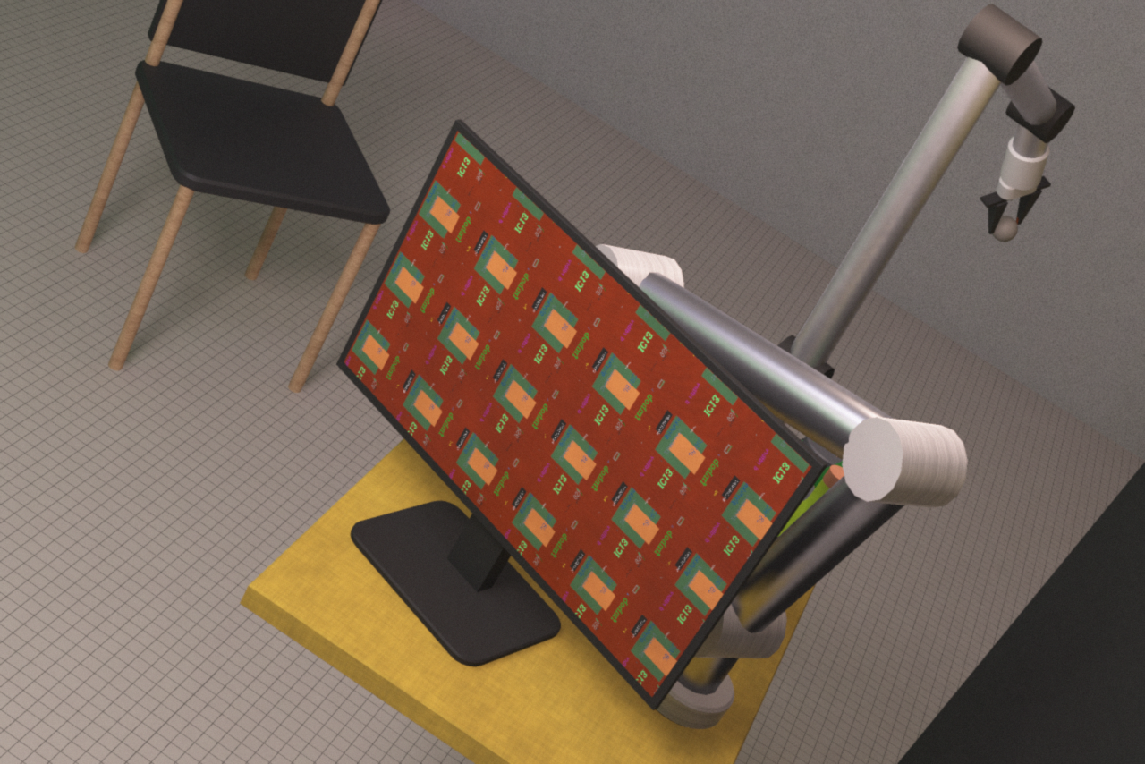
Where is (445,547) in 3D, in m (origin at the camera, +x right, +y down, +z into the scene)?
(-0.142, 0.187, 1.948)

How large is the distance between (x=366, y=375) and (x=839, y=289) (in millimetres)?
618

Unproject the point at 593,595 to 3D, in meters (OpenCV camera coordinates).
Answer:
(0.022, 0.221, 1.792)

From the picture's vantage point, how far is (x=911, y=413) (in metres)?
4.792

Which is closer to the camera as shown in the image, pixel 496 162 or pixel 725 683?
pixel 496 162

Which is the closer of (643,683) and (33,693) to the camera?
(643,683)

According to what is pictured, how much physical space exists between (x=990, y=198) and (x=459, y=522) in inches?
40.66

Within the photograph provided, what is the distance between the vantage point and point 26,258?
11.453 ft

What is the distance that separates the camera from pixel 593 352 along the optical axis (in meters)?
1.749

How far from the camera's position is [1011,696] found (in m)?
2.275

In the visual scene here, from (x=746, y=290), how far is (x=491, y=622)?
314.9 centimetres

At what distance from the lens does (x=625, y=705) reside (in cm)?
189.2

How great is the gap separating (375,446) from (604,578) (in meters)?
1.803

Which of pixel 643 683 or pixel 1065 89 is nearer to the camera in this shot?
pixel 643 683

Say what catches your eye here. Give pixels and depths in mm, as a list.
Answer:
- ball [1005,229]: 2617 mm

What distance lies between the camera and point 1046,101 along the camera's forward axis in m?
2.299

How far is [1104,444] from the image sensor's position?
17.173 feet

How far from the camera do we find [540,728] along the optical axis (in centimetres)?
180.0
